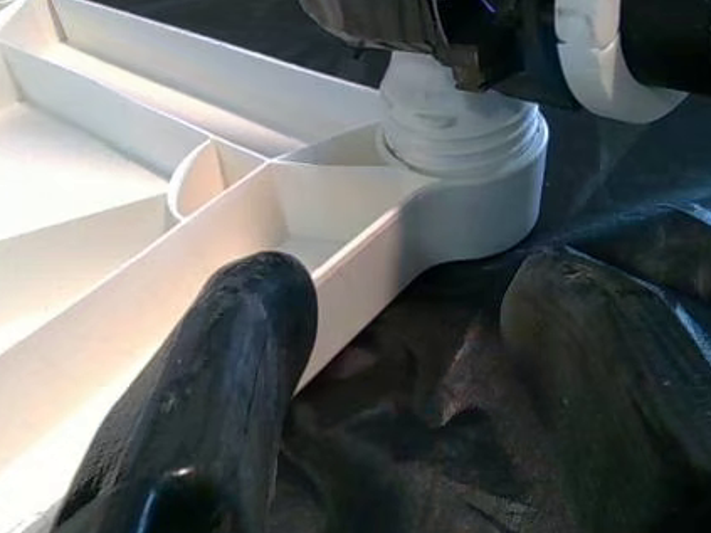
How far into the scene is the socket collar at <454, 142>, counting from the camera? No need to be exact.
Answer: 8 inches
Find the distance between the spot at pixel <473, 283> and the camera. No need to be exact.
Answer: 9 inches
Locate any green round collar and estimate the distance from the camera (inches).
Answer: green round collar not found
